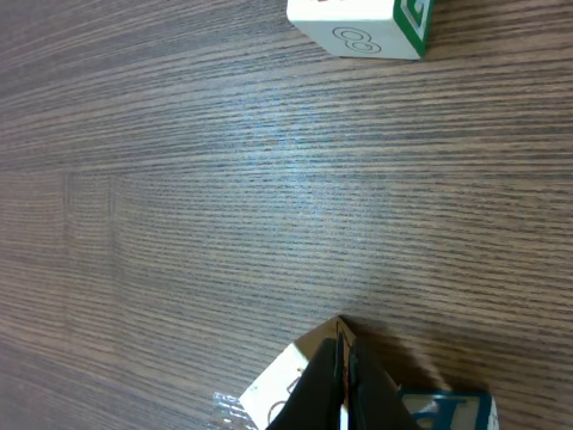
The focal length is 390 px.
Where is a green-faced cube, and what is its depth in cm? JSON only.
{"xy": [374, 29], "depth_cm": 9.8}
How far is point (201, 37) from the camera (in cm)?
15.4
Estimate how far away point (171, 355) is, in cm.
16.7
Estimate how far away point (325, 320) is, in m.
0.134
